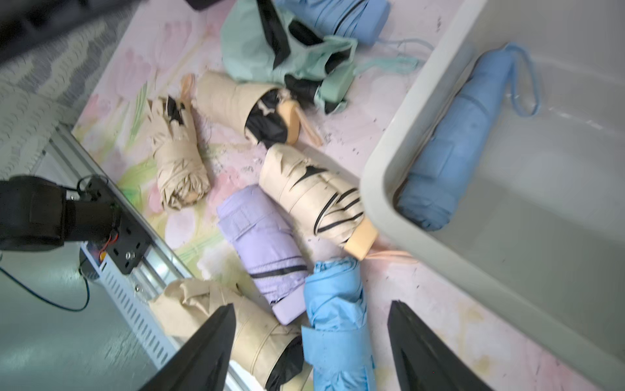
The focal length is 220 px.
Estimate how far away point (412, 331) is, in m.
0.075
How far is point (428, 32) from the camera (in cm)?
27.3
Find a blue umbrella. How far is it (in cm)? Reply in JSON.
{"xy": [337, 340], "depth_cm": 20.3}
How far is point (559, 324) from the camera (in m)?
0.094
